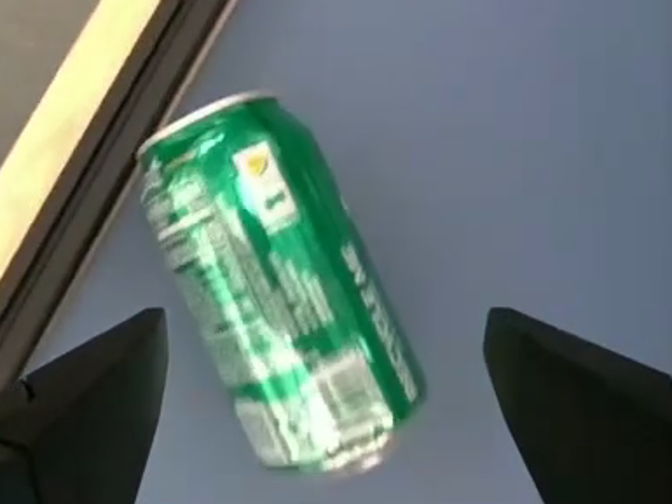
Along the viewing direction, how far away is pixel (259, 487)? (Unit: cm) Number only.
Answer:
24.8
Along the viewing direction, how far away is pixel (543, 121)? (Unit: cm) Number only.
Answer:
26.3
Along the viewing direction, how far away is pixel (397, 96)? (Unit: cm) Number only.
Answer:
25.5
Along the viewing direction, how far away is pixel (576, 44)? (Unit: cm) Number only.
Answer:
26.7
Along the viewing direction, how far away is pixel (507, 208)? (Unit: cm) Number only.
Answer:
26.0
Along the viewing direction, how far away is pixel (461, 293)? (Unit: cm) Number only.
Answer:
25.8
